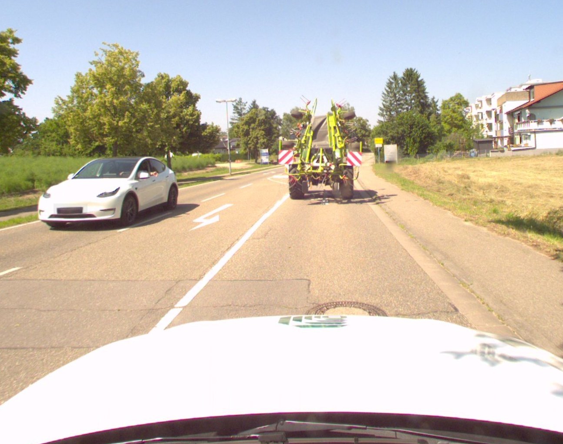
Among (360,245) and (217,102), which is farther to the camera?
(217,102)

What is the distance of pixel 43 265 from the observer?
669 cm

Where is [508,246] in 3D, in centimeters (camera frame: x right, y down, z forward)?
(349, 37, 640)

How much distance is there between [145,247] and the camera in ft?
25.3

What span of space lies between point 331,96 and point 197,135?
24421 millimetres

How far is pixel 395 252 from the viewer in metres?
6.82

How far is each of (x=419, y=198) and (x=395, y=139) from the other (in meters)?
41.1

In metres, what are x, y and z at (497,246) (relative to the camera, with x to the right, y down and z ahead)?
(3.36, 0.36, 6.49)

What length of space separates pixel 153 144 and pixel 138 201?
1866 centimetres

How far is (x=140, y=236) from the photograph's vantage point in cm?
887

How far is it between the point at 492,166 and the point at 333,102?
27.0 metres

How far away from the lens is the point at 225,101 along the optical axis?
34436 millimetres

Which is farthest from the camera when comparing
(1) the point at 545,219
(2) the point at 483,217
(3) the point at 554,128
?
(3) the point at 554,128

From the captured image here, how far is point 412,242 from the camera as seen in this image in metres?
7.46

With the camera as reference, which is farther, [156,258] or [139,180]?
[139,180]

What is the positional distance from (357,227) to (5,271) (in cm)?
619

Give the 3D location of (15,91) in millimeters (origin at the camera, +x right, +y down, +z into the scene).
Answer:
(-10563, -5153, 16898)

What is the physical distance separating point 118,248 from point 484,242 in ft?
20.3

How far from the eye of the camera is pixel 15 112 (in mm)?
15631

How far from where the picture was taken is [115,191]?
410 inches

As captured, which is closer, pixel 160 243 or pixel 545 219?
pixel 160 243

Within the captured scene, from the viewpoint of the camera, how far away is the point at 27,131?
1585cm

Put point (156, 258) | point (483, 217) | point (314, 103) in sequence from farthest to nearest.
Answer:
point (314, 103) → point (483, 217) → point (156, 258)
